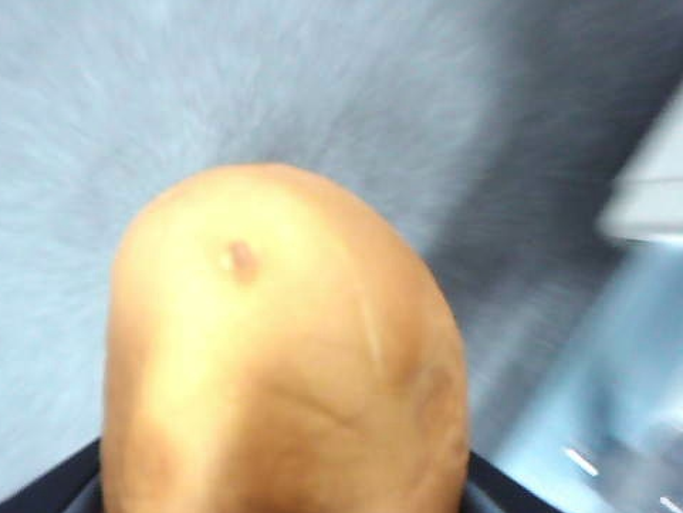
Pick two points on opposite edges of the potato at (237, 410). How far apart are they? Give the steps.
Physical size ≈ 5.3 cm
Opposite edges: (105, 410), (465, 410)
Size in pixels = 465 - 105 = 360 px
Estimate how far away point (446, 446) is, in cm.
9.3
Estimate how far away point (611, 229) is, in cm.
18.5
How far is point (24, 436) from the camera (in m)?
0.192
